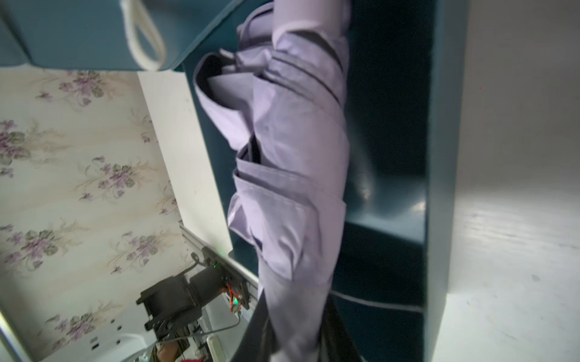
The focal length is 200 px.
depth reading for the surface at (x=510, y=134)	94 mm
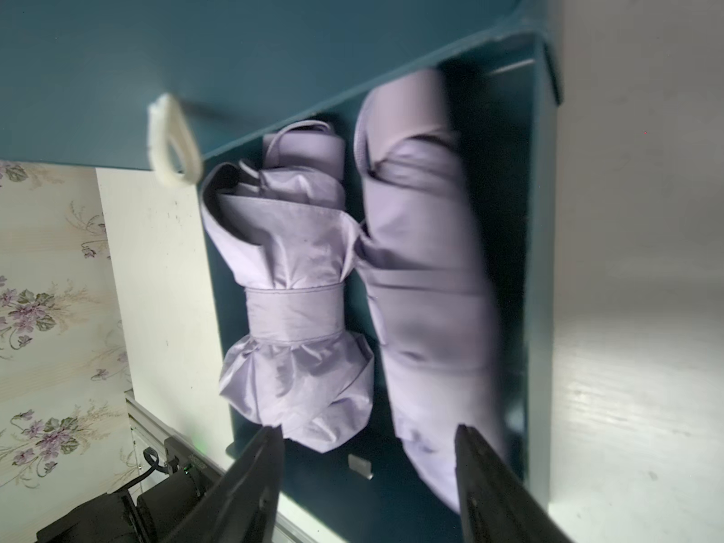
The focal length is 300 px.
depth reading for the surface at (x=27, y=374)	498 mm
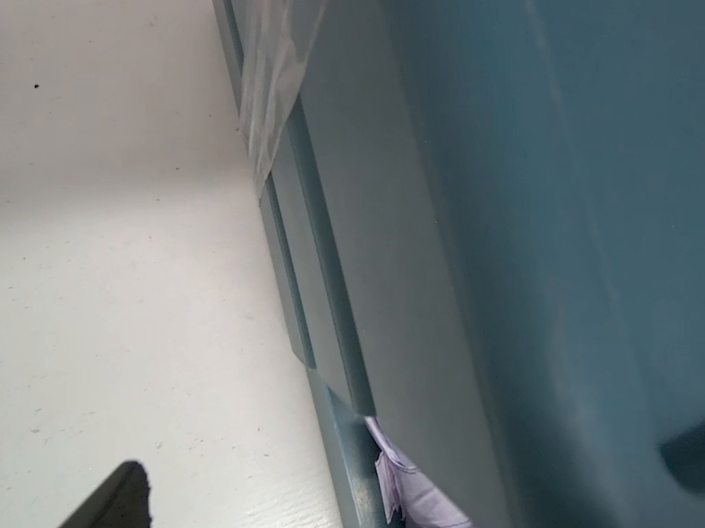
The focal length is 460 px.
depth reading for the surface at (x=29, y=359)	235 mm
